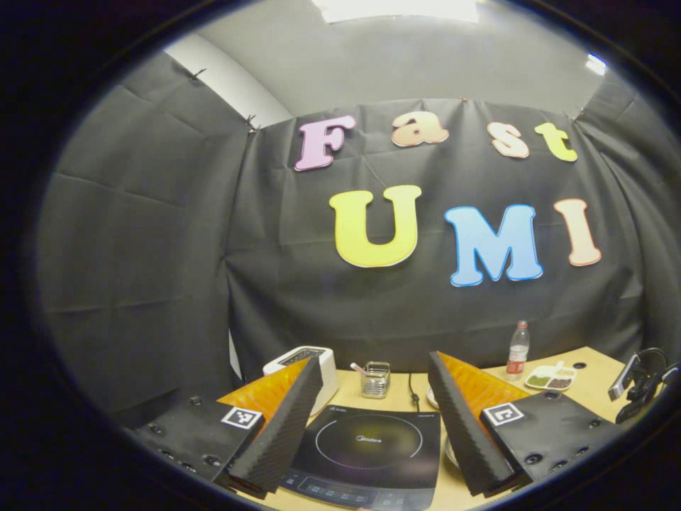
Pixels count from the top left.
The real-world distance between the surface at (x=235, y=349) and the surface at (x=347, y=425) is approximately 735 millimeters.
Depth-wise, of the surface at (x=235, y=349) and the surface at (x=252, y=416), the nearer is the surface at (x=252, y=416).
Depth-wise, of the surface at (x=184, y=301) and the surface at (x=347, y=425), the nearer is the surface at (x=347, y=425).
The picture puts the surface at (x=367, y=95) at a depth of 1978 millimeters.
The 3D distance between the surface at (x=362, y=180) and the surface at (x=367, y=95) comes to 2049 millimeters.
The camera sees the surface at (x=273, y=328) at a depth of 888 millimeters.
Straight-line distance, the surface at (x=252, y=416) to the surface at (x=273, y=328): 901 millimeters.
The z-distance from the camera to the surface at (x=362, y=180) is 889 millimeters.
